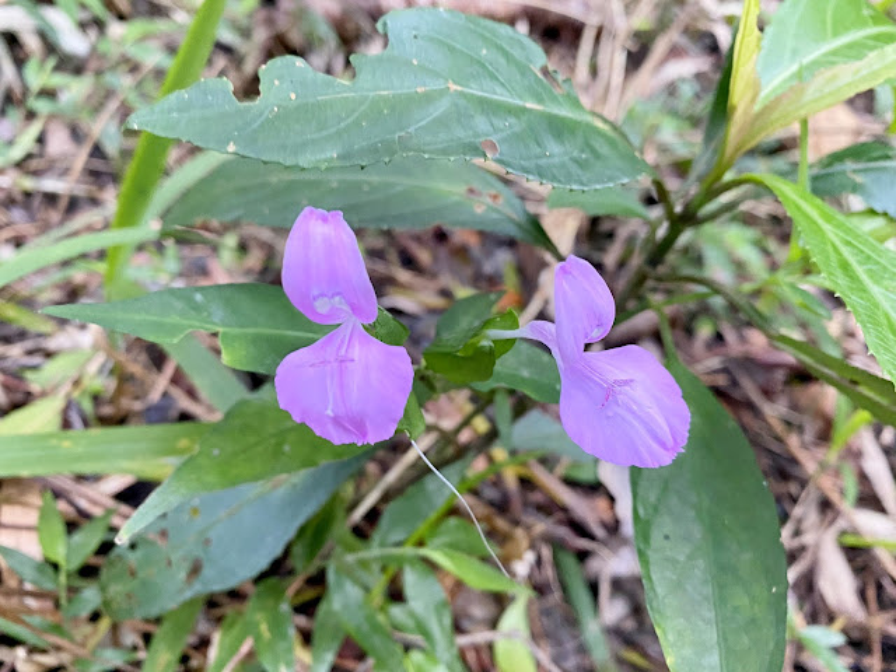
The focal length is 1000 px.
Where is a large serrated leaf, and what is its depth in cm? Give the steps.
Pixel: (409, 109)
Opposite edges: (136, 114), (627, 143)
Apparent size = sqrt((627 - 136)^2 + (143 - 114)^2) = 492 px
Physical size ≈ 6.8 cm
Depth = focal length * physical size / apparent size = 1000 * 6.8 / 492 = 13.8 cm
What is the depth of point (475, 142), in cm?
13.6
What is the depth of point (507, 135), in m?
0.141
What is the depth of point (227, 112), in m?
0.128
